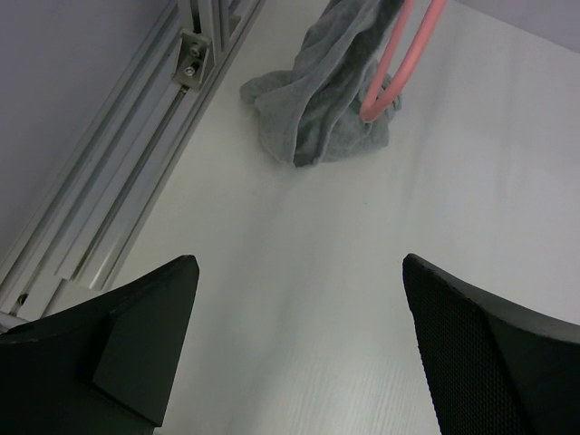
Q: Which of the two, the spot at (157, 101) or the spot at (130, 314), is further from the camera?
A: spot at (157, 101)
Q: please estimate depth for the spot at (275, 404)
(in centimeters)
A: 35.3
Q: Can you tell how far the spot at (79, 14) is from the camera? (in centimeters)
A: 32.9
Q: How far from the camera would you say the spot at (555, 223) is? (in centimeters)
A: 47.2
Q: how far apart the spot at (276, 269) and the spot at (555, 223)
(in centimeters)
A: 38.4
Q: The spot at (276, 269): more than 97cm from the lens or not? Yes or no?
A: no
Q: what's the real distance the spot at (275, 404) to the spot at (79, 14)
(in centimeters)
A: 42.1
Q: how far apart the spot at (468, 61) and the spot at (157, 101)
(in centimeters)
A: 45.7
